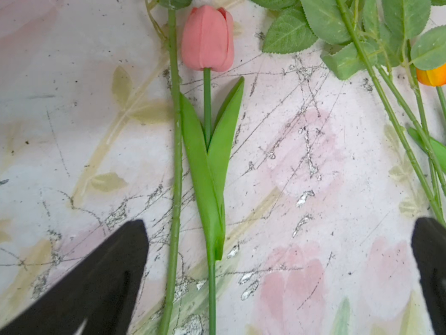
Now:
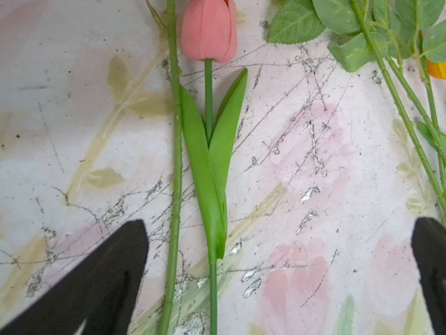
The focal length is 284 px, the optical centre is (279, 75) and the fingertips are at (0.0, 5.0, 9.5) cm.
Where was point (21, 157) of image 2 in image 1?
[29, 163]
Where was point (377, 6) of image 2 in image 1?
[366, 17]
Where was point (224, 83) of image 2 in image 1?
[222, 91]
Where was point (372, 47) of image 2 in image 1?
[362, 55]
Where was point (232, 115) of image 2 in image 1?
[230, 122]
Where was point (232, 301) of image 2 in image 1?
[230, 303]
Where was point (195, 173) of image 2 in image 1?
[195, 178]
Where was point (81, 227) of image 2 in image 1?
[85, 229]
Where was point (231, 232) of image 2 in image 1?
[229, 235]
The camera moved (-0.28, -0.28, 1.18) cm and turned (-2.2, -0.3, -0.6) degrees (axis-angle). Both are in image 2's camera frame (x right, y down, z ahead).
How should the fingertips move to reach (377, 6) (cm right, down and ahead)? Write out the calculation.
In image 1: (366, 17)
Lens distortion: small
With the camera's turn undone = (366, 17) rotated by (2.2, 0.3, 0.6) degrees = (369, 6)
Disparity in x = 369 - 377 = -8 px, too small to triangulate
Depth: about 24.1 cm
Right of the camera: about 8.3 cm
Down from the camera: about -5.4 cm
From the fingertips = (right, down, depth) - fingertips = (8.3, -5.4, 24.1) - (0.0, 5.0, 9.5) = (8.3, -10.4, 14.6) cm
Between the fingers? no
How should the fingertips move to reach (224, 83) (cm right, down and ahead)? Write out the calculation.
In image 1: (222, 91)
Lens distortion: small
With the camera's turn undone = (222, 91) rotated by (2.2, 0.3, 0.6) degrees = (224, 79)
Disparity in y = 79 - 83 = -4 px, too small to triangulate
Depth: about 20.9 cm
Right of the camera = (x - centre x) * depth / focal length = (224 - 279) * 20.9 / 284 = -4.0 cm
Down from the camera = (y - centre y) * depth / focal length = (83 - 75) * 20.9 / 284 = 0.6 cm
From the fingertips = (right, down, depth) - fingertips = (-4.0, 0.6, 20.9) - (0.0, 5.0, 9.5) = (-4.0, -4.4, 11.4) cm
Between the fingers? no
